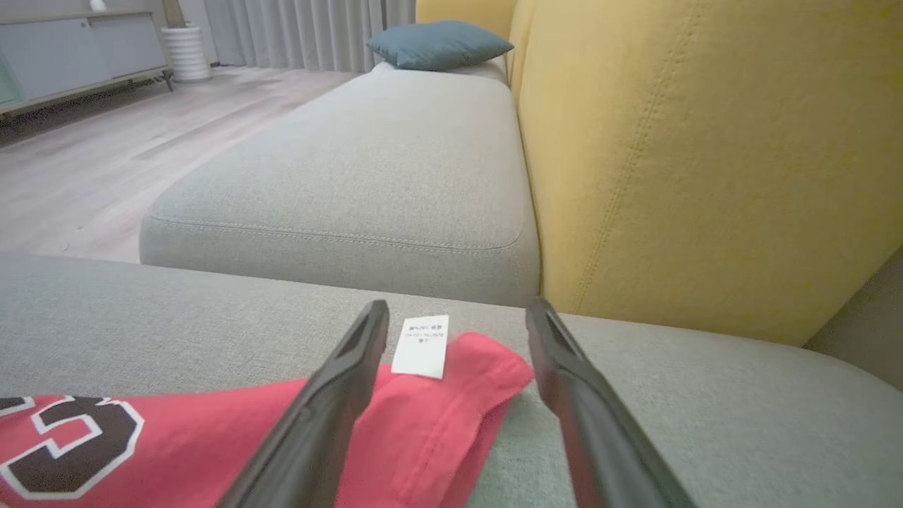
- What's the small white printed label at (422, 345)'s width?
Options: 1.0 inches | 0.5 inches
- 1.0 inches
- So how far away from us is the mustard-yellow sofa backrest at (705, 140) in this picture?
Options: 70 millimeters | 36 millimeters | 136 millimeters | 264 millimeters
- 264 millimeters
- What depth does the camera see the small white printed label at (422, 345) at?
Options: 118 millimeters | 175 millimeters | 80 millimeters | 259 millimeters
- 175 millimeters
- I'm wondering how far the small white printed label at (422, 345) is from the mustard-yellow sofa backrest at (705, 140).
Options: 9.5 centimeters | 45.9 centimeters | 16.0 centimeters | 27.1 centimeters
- 27.1 centimeters
